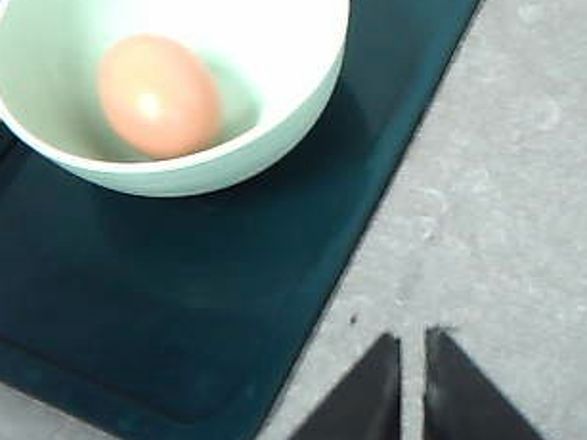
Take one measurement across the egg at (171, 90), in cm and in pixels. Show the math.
Real span ≈ 4.3 cm
Edges: (104, 113), (215, 76)
Span in the image = √((215 - 104)² + (113 - 76)²) = 117 px
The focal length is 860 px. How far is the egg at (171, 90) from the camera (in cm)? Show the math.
Depth = focal length · real span / span in the image = 860 · 4.3 / 117 = 31.6 cm
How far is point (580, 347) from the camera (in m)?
0.31
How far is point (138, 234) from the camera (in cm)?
34.0
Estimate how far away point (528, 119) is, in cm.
36.1
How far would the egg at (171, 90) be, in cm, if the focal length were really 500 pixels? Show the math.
Depth = focal length · real span / span in the image = 500 · 4.3 / 117 = 18.4 cm
